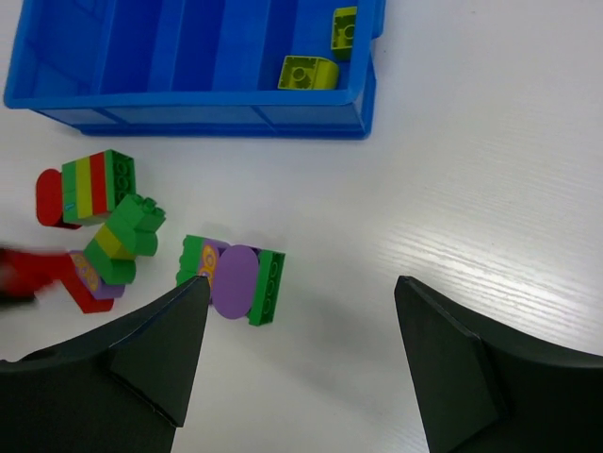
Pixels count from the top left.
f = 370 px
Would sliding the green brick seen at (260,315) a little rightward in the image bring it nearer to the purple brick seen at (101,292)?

no

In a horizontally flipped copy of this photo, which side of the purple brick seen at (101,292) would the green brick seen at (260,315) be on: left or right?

left

